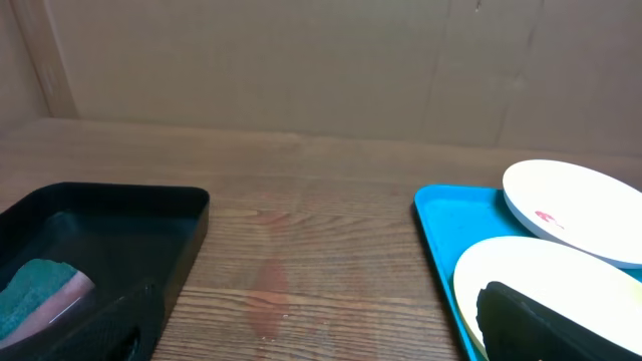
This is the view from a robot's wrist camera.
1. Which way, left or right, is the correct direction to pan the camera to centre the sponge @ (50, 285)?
left
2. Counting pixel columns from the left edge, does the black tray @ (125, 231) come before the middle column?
yes
